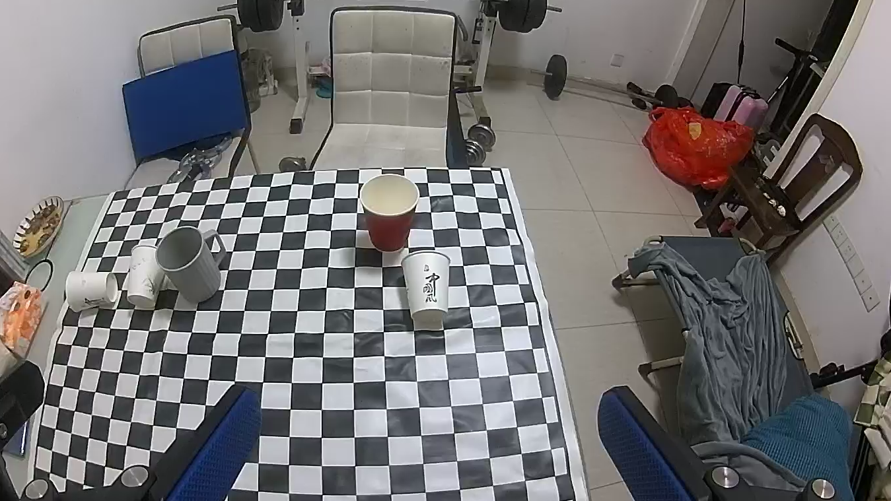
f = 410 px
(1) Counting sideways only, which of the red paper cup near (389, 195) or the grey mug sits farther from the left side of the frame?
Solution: the red paper cup
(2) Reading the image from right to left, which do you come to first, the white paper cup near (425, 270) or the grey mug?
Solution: the white paper cup
